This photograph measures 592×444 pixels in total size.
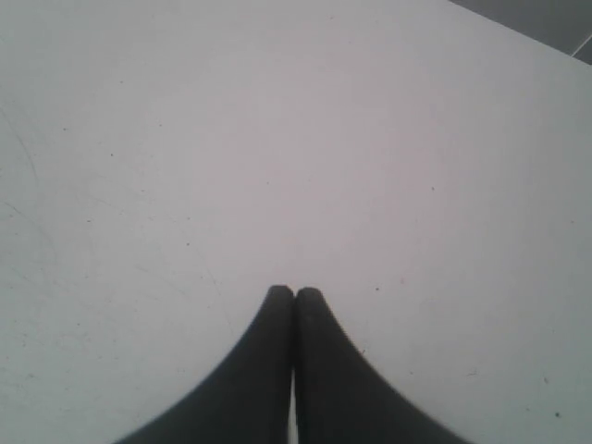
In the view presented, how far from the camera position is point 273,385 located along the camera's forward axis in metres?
0.073

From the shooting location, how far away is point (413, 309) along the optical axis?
0.941 ft

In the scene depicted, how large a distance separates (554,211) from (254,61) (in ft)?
0.851

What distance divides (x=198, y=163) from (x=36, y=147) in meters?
0.099

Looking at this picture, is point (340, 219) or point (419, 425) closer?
point (419, 425)

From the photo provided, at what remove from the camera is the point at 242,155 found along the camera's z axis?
0.317 metres

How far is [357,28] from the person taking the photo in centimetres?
41.1

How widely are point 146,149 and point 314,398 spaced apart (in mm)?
262

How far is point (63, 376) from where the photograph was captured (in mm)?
229

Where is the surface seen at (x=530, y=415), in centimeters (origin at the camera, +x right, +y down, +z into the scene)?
(13.8, 12.5, 26.9)

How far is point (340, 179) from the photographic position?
0.324 meters

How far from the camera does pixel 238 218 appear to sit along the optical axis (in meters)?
0.292

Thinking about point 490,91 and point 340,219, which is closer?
point 340,219

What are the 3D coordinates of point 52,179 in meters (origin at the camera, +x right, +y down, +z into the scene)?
(-0.147, -0.014, 0.279)

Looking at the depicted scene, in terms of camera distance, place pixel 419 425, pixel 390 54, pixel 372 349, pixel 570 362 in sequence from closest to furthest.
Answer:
pixel 419 425, pixel 372 349, pixel 570 362, pixel 390 54

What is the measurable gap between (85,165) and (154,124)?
0.175ft

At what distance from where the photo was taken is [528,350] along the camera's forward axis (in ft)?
0.950

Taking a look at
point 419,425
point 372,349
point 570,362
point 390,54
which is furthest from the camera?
point 390,54

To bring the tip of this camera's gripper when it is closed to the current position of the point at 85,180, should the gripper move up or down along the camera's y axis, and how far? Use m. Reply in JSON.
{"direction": "up", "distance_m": 0.045}

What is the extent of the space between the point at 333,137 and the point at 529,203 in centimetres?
15.8

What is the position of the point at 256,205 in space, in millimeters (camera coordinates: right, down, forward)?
(-25, 2, 300)

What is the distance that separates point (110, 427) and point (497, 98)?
37.9 centimetres

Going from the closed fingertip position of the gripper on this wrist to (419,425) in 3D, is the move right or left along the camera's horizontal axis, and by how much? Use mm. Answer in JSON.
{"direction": "right", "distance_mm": 18}

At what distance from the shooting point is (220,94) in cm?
34.0

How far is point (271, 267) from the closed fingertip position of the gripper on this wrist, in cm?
16.1

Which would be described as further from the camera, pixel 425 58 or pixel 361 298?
pixel 425 58

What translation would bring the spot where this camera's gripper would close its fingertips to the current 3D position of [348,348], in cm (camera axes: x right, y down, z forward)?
(1.1, -0.4, -3.2)
